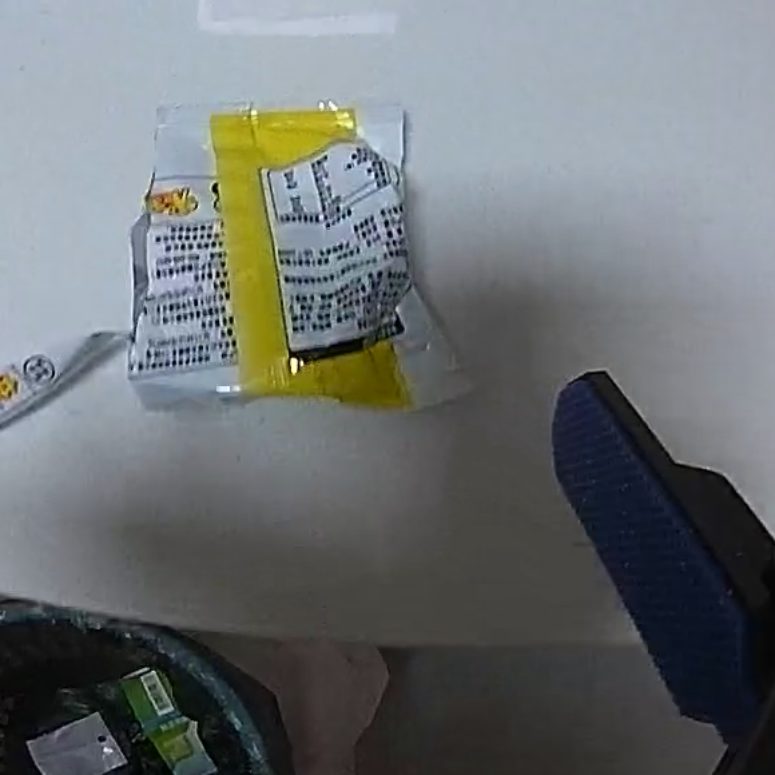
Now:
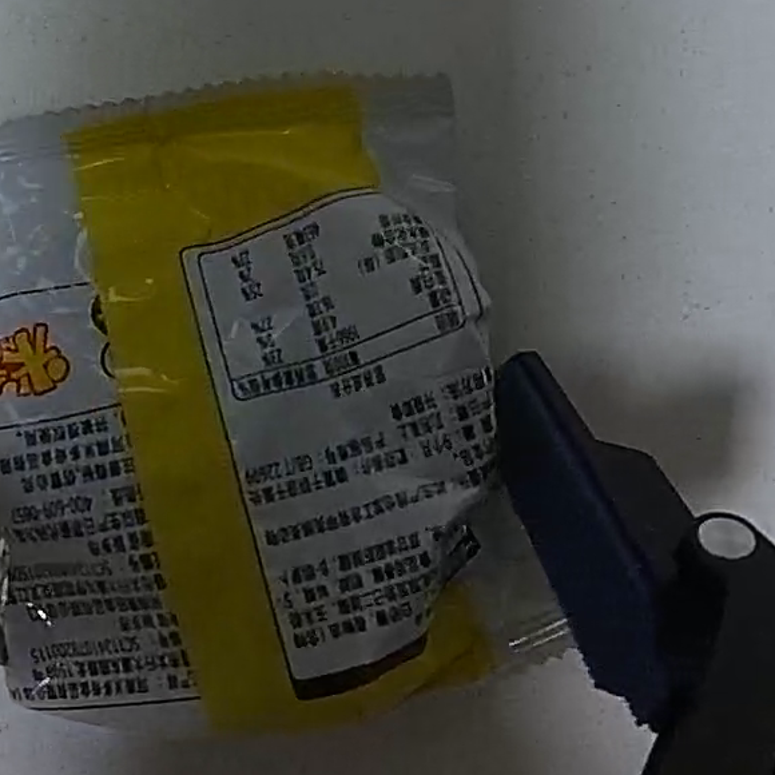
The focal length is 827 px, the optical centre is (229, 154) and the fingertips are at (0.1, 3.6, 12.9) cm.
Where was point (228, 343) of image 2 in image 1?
[277, 204]
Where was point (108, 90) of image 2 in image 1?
[231, 107]
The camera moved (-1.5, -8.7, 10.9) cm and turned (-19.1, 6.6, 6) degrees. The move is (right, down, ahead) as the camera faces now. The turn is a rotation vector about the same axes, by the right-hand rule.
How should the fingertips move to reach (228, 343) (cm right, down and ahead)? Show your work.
Match in image 1: (277, 204)
Lens distortion: small
With the camera's turn undone = (277, 204) rotated by (19.1, -6.6, -6) degrees = (171, -78)
Parallax in y = -78 - 343 = -421 px
Pixels from centre = -78 - 154 = -232 px
Depth = (focal length * move down - pixels from centre * move ahead) / parallax = (827 * (-8.7) - (-232) * 10.9) / (-421) = (-7194.9 - (-2528.8)) / (-421) = -4666.1 / (-421) = 11.1 cm
Right of the camera = (x - centre x) * depth / focal length = (228 - 229) * 11.1 / 827 = 0.0 cm
Down from the camera = (y - centre y) * depth / focal length = (343 - 154) * 11.1 / 827 = 2.5 cm
Offset = (right, down, depth) - fingertips = (0.0, 2.5, 11.1) - (0.1, 3.6, 12.9) = (-0.1, -1.1, -1.8) cm
Would closing now pinch that exact spot? maybe
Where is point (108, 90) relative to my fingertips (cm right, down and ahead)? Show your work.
Match in image 1: (231, 107)
Lens distortion: small
With the camera's turn undone = (231, 107) rotated by (19.1, -6.6, -6) degrees = (110, -182)
Parallax in y = -182 - 90 = -272 px
Pixels from centre = -182 - 154 = -336 px
Depth = (focal length * move down - pixels from centre * move ahead) / parallax = (827 * (-8.7) - (-336) * 10.9) / (-272) = (-7194.9 - (-3662.4)) / (-272) = -3532.5 / (-272) = 13.0 cm
Right of the camera = (x - centre x) * depth / focal length = (108 - 229) * 13.0 / 827 = -1.9 cm
Down from the camera = (y - centre y) * depth / focal length = (90 - 154) * 13.0 / 827 = -1.0 cm
Offset = (right, down, depth) - fingertips = (-1.9, -1.0, 13.0) - (0.1, 3.6, 12.9) = (-2.0, -4.6, 0.1) cm
Would closing now pinch that exact spot? no
